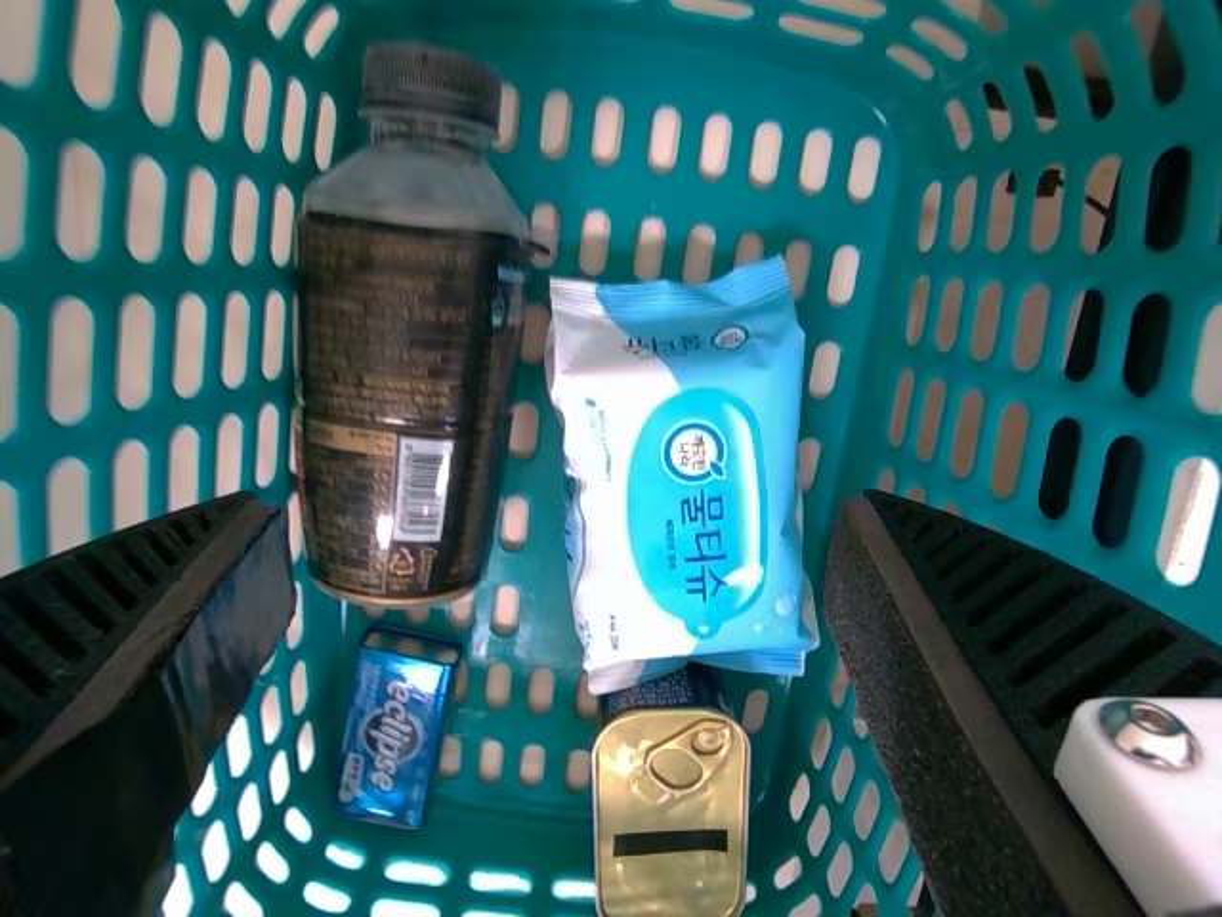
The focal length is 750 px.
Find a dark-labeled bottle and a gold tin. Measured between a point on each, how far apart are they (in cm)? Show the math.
Dark-labeled bottle: pixel (405, 365), depth ≈ 20.9 cm
Gold tin: pixel (671, 812), depth ≈ 27.2 cm
Offset across the image ≈ 17.6 cm
Depth offset = 27.2 − 20.9 = 6.3 cm
Distance = √(offset across the image² + depth offset²) = √(17.6² + 6.3²) = 18.7 cm
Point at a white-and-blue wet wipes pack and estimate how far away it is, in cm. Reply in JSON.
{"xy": [688, 478], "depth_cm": 23.6}
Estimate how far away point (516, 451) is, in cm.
28.9
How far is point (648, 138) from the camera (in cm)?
26.2
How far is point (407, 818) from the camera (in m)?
0.299
